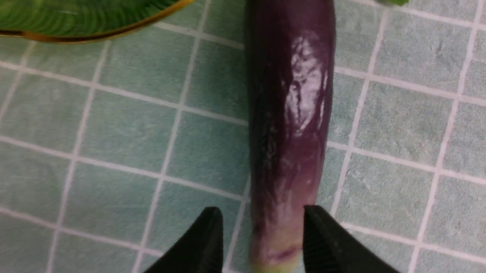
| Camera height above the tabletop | 7.4 inches. |
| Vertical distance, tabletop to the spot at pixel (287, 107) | 1.7 inches. |
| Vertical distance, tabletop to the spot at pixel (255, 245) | 1.0 inches. |
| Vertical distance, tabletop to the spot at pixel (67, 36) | 1.1 inches. |
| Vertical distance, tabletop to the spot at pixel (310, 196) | 1.3 inches. |
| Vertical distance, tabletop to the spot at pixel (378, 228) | 0.0 inches. |
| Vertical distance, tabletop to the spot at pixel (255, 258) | 0.9 inches. |
